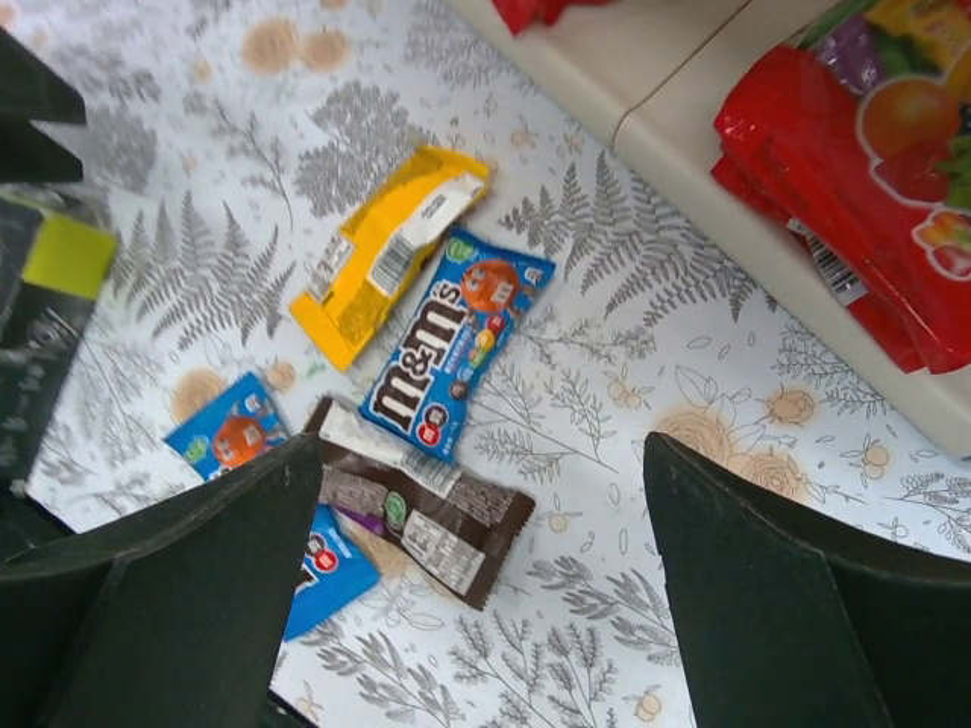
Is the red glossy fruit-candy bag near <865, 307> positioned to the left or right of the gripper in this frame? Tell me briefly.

Going by the photo, right.

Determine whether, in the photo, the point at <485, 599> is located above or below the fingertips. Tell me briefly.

The point at <485, 599> appears below the fingertips in the photo.

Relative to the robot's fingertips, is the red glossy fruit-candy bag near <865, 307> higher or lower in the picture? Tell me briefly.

The red glossy fruit-candy bag near <865, 307> is higher in the picture.

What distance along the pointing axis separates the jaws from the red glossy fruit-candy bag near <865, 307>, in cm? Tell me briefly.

10.5cm from the fingertips.

